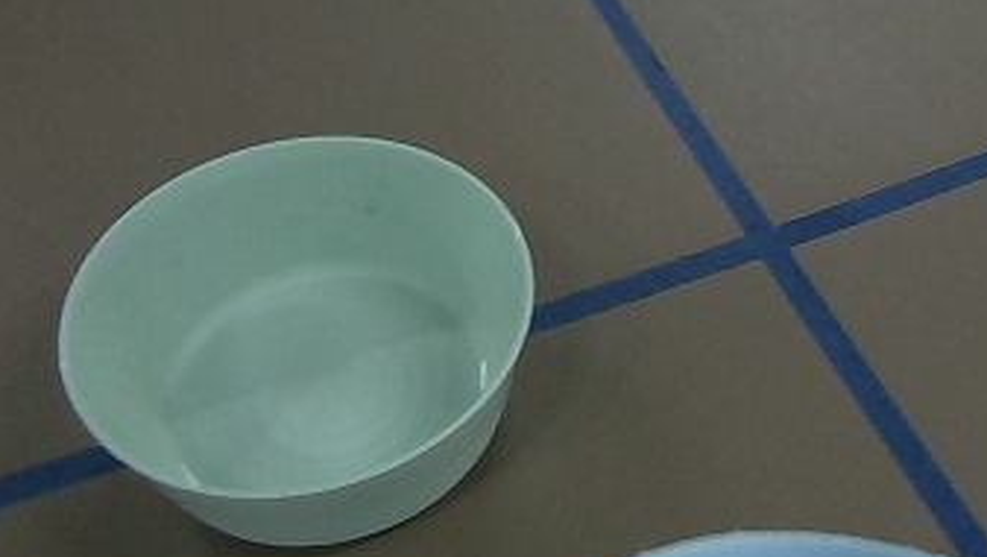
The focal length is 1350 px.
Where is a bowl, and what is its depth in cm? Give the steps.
Location: (291, 338)
Edges: (138, 204), (482, 454)
Size in the image = √((482 − 138)² + (454 − 204)²) = 425 px
Actual size ≈ 11.9 cm
Depth = focal length × actual size / size in the image = 1350 × 11.9 / 425 = 37.8 cm
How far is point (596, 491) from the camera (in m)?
0.365
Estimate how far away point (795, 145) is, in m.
0.459
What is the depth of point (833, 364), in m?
0.396
